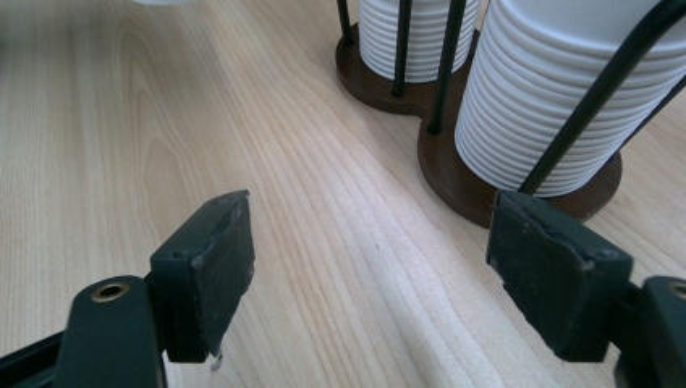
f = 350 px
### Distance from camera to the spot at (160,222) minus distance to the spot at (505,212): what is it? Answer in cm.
11.4

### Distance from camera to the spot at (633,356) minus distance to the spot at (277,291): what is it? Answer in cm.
-11.4

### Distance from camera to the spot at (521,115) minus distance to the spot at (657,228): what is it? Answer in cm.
-3.4

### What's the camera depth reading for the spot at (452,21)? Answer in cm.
15.3

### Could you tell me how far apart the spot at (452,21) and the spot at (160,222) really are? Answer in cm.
18.6

